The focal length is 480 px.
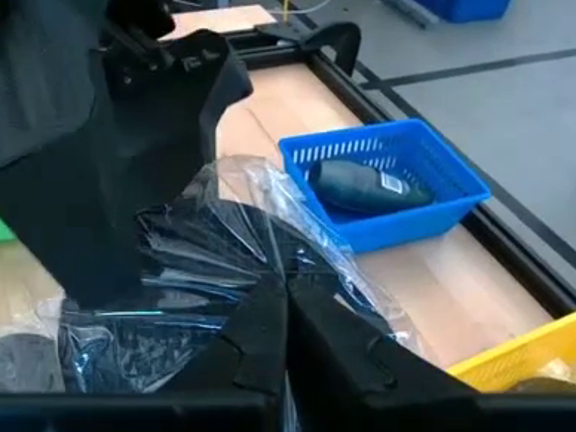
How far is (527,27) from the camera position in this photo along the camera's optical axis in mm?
3028

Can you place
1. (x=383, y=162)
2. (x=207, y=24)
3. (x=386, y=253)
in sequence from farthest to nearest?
(x=207, y=24) > (x=383, y=162) > (x=386, y=253)

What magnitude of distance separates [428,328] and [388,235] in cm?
7.9

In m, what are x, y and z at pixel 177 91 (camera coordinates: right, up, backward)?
(-0.036, 0.040, -0.151)

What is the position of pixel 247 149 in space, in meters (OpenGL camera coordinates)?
(-0.044, 0.070, -0.505)

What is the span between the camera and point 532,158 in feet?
6.76

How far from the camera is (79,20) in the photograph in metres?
0.08

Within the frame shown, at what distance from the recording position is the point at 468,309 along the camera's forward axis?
40.1 centimetres

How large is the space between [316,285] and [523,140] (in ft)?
7.51

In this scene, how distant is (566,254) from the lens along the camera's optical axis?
1.69m

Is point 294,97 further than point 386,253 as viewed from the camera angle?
Yes

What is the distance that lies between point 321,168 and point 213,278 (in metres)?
0.33

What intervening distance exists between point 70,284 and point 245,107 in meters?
0.49

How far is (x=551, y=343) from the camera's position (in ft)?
1.11

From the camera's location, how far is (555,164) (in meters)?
2.05

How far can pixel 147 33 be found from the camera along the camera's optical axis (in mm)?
153

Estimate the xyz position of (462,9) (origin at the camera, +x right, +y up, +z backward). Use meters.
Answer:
(0.998, 1.194, -2.893)

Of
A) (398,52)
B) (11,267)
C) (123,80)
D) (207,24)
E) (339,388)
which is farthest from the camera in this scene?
(398,52)

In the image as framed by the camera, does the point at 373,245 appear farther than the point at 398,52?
No

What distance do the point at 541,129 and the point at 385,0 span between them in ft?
4.54

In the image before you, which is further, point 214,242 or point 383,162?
point 383,162

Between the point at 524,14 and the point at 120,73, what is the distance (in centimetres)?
360.1

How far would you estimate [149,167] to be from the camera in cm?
14.6
